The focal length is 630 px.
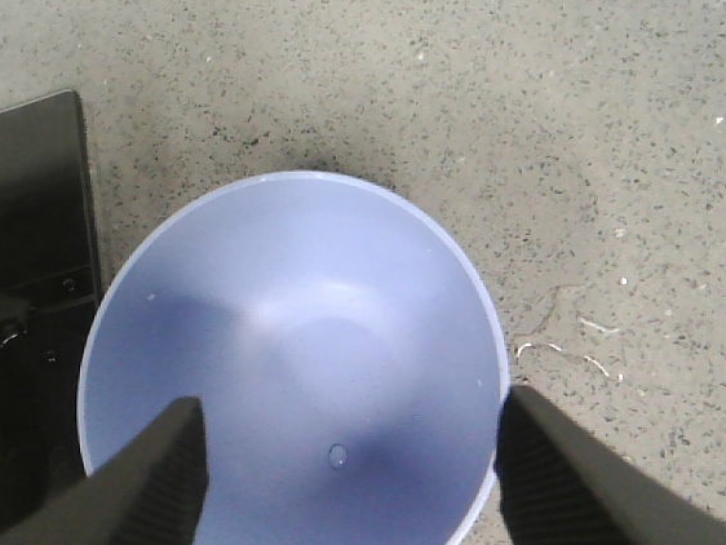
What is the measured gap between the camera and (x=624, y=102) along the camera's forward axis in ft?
0.954

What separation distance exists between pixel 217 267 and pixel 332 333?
0.058 metres

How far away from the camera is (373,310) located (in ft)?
0.916

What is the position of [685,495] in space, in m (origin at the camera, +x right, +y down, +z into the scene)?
(0.125, 0.086, 0.249)

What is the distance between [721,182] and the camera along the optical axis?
274mm

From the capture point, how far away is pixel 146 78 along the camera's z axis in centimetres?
34.4

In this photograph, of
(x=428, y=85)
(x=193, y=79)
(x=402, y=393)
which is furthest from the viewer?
(x=193, y=79)

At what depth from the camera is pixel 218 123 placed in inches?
12.92

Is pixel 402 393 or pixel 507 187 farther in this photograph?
pixel 507 187

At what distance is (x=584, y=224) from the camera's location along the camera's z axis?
0.281 m

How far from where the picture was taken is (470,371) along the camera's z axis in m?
0.235

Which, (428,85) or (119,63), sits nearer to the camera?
(428,85)

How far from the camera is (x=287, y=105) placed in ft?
1.060

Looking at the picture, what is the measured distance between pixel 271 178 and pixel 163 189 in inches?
4.44

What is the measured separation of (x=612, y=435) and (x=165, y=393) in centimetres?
18.0

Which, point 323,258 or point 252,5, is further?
point 252,5

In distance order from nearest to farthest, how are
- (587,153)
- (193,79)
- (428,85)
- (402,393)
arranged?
(402,393) → (587,153) → (428,85) → (193,79)

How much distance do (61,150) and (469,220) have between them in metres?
0.218

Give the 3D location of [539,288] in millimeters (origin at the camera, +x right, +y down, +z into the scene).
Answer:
(77, 7, 277)

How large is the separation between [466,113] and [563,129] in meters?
0.045

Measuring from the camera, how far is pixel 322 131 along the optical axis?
1.036 ft

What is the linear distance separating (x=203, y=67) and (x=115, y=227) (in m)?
0.097

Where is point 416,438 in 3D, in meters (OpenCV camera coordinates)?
(0.022, 0.067, 0.256)
